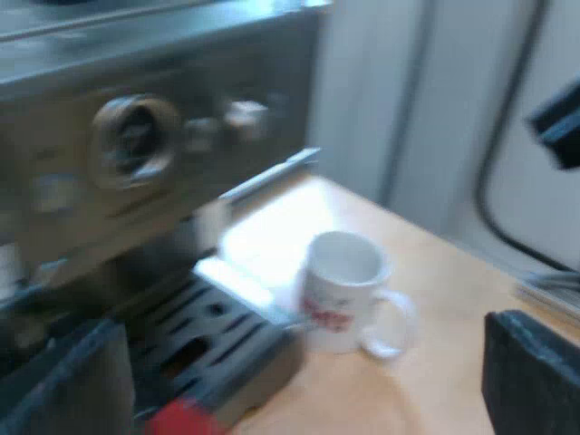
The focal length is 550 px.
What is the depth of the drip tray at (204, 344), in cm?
47.4
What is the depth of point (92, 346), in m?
0.10
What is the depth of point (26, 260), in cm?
22.4
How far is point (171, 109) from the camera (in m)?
0.25
